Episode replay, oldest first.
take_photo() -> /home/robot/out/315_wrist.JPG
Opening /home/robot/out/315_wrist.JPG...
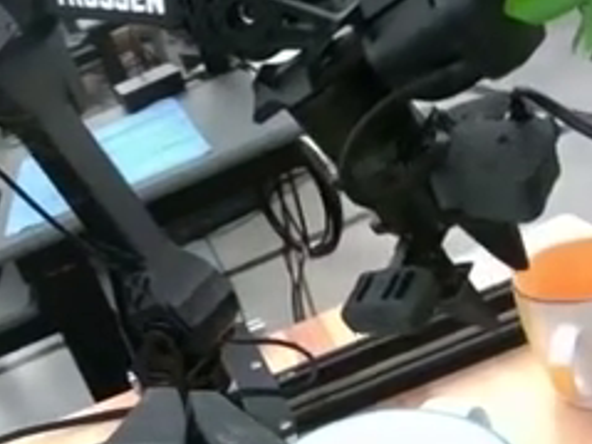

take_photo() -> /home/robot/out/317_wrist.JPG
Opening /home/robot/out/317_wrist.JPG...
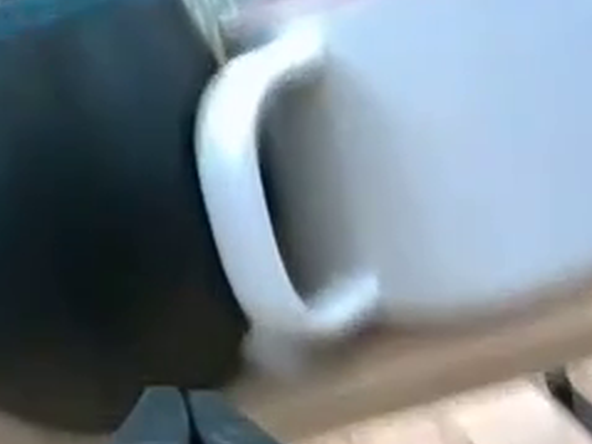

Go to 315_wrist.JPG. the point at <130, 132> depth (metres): 1.361
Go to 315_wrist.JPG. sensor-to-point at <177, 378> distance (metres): 0.631
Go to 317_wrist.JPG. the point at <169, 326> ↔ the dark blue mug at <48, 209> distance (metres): 0.044
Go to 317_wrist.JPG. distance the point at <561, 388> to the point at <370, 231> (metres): 0.288
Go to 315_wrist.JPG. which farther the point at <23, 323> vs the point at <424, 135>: point at <23, 323>
